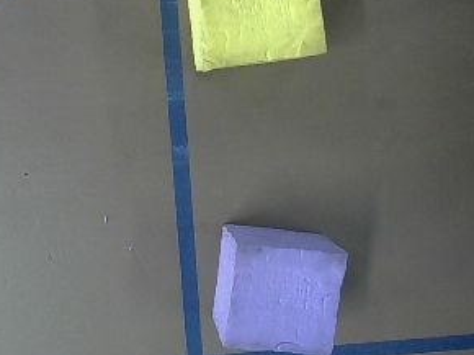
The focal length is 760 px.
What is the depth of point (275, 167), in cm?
44.8
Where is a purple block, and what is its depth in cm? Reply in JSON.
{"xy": [278, 283], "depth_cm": 41.1}
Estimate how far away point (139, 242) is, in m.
0.46
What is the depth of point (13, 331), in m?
0.48
